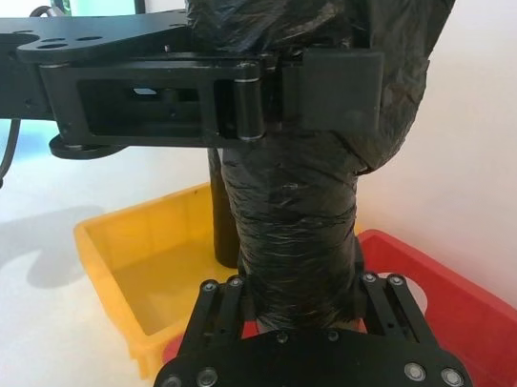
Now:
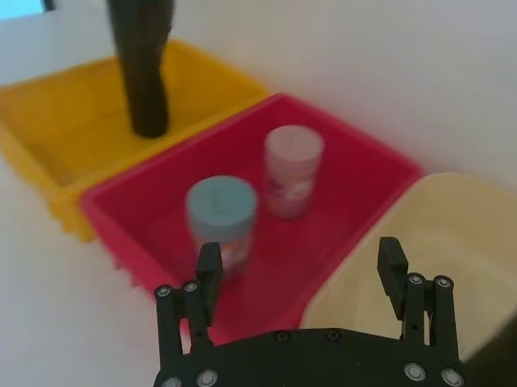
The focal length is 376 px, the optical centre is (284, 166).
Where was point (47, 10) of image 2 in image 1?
hidden
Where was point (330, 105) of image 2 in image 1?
[430, 246]
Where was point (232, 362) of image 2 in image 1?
on the gripper
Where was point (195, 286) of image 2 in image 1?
on the gripper
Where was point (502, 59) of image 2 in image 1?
out of view
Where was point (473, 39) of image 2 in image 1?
out of view
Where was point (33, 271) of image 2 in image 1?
out of view
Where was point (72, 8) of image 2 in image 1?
hidden
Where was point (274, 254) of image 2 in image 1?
out of view
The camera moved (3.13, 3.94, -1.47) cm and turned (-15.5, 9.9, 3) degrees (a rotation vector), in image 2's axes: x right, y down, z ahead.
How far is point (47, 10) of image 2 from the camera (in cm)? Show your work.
Match in image 1: hidden, so can't triangulate
Depth by eye ≈ 69.6 cm
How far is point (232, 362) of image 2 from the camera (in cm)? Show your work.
Match in image 1: it moves with the camera, so can't triangulate
Depth by eye ≈ 10.6 cm
